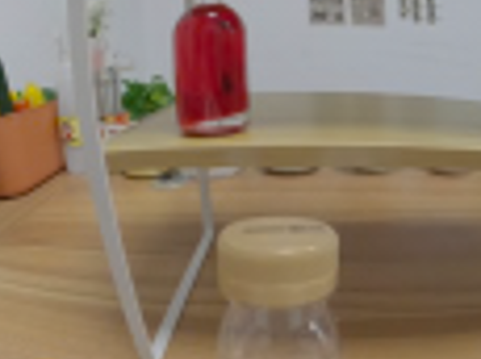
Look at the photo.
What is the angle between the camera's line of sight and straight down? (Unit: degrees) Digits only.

69

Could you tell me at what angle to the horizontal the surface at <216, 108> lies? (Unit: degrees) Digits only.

90

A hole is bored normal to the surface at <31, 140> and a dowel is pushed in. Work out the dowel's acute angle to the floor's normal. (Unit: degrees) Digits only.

82

